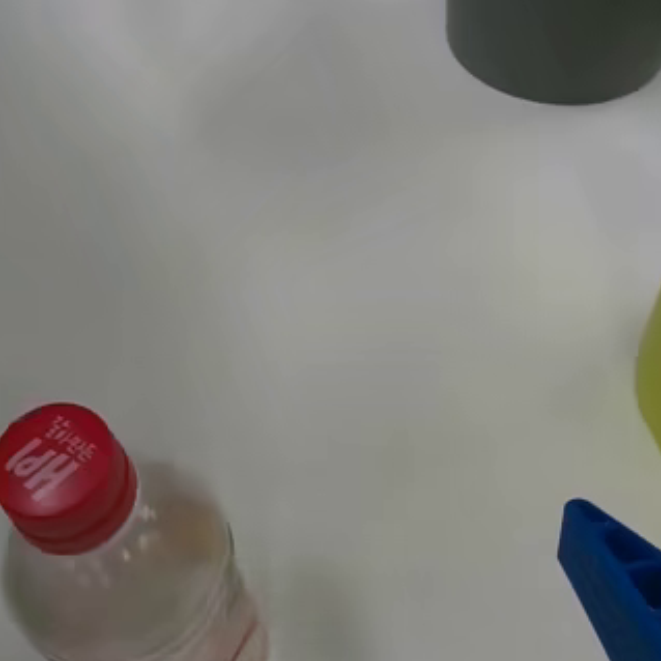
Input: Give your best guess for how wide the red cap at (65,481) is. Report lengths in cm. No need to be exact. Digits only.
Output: 3
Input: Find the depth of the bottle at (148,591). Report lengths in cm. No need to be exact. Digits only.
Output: 21
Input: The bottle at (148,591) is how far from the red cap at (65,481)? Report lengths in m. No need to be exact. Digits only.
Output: 0.05
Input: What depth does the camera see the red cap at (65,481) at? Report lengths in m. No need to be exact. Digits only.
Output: 0.19
